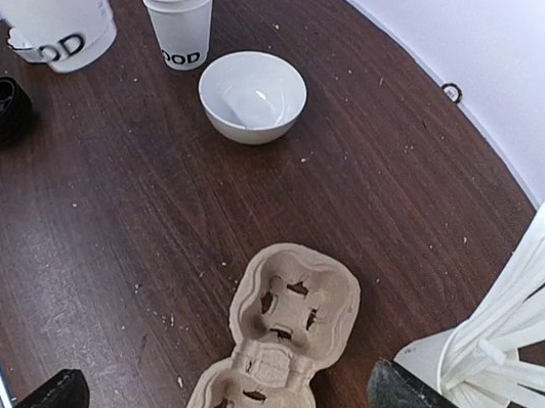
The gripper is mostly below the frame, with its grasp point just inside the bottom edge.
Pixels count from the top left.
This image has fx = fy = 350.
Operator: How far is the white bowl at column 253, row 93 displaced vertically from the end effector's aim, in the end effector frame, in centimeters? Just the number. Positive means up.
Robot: 4.7
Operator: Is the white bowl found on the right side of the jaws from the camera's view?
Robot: Yep.
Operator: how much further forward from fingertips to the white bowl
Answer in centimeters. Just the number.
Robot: 36.5
